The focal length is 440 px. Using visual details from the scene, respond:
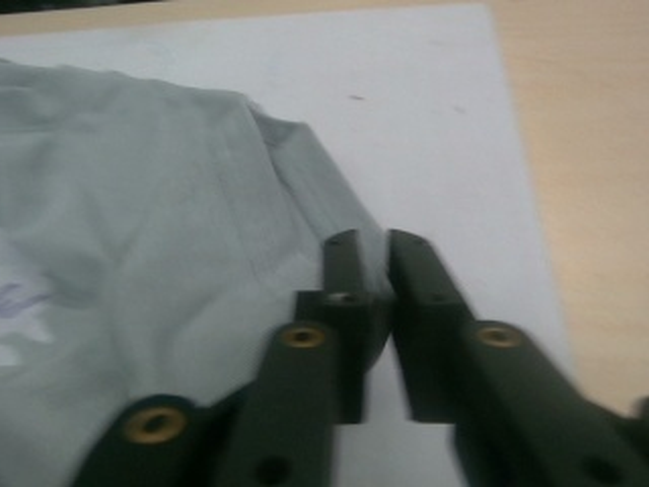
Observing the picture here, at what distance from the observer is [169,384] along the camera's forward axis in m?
0.13

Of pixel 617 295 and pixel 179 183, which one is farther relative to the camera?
pixel 179 183

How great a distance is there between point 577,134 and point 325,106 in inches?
4.74

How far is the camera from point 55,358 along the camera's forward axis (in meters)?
0.15

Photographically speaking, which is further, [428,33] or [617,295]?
[428,33]

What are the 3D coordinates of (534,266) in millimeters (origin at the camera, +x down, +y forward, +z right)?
(8, 153, 74)

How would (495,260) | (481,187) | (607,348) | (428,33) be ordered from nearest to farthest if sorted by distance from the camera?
(607,348) → (495,260) → (481,187) → (428,33)

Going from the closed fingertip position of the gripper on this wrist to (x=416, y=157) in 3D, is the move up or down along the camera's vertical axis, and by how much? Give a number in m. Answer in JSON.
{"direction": "up", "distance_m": 0.044}

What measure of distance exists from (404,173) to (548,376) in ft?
0.46

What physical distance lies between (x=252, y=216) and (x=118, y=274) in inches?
2.14

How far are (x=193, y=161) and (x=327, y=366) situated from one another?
14.9 centimetres

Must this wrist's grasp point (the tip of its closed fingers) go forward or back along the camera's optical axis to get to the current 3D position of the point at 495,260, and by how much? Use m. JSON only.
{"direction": "forward", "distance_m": 0.044}

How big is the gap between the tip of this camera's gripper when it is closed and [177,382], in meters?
0.07

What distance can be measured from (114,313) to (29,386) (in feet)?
0.10

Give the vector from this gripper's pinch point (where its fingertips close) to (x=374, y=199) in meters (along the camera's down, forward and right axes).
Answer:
(-0.024, 0.070, 0.010)

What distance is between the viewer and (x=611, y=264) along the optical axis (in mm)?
156

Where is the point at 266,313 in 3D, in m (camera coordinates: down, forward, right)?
(0.023, 0.146, -0.019)

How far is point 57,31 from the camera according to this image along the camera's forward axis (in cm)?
35.0

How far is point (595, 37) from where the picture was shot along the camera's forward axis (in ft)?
0.84

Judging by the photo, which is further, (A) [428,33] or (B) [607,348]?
(A) [428,33]

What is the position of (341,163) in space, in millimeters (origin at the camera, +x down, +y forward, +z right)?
(-36, 198, 8)

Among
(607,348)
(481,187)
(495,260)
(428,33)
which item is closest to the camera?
(607,348)

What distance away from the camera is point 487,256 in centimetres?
15.8

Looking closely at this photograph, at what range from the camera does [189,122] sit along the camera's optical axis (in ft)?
0.67

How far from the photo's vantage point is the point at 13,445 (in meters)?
0.12

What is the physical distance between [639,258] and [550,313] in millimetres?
47

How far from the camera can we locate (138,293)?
6.20 inches
